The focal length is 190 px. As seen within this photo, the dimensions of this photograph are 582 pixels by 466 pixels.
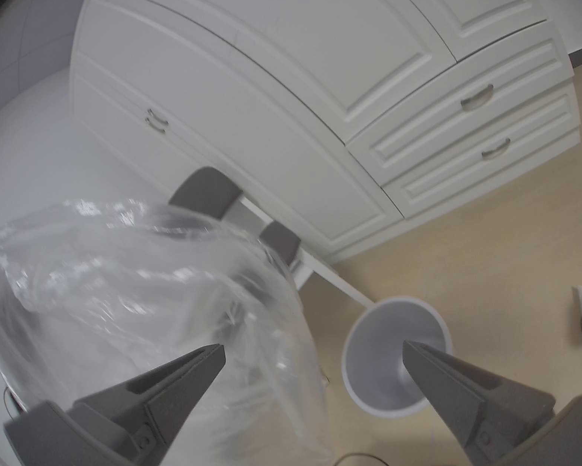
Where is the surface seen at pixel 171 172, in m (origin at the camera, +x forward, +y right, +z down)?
(0.821, -0.561, -0.289)

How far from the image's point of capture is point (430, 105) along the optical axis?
383 mm

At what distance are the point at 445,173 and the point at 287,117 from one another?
1.733 ft

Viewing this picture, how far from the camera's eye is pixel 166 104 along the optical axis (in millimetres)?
583

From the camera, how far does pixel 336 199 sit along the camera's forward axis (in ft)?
2.335

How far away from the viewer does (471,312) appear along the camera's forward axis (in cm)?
35.4

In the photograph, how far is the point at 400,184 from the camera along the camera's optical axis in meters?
0.588

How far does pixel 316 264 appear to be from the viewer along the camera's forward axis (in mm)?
471

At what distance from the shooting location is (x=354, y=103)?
46.5 cm

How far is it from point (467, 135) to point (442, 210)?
29.7 centimetres

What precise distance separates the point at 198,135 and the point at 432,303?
978 millimetres

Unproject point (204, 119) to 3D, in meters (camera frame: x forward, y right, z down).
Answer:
(0.608, -0.309, -0.398)

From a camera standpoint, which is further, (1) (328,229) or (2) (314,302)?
(2) (314,302)

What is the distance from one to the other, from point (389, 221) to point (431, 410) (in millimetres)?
648

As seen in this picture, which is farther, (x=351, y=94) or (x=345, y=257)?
(x=345, y=257)

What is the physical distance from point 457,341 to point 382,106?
2.154ft

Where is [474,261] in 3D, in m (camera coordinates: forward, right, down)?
(0.423, 0.543, 0.073)

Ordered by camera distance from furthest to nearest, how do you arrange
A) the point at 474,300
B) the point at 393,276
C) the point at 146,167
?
the point at 146,167 > the point at 393,276 > the point at 474,300

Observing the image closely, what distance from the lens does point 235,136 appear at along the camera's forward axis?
63.2cm

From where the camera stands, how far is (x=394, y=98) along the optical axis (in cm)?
41.7

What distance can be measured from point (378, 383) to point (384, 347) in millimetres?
93

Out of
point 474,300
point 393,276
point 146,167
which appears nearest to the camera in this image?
point 474,300

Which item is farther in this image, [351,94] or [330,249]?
[330,249]
